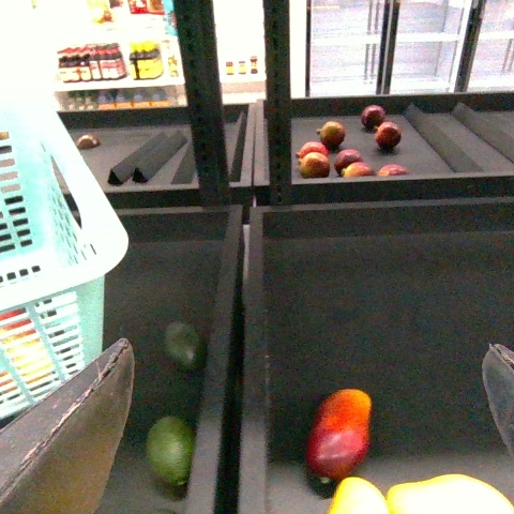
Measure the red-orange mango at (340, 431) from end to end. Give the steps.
Actual size ≈ 11.3 cm
Edge pixels: (330, 478), (350, 389)
Size in the image = √((350 − 330)² + (478 − 389)²) = 91 px
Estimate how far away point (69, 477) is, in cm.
7.4
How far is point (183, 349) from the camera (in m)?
0.522
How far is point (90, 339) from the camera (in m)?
0.355
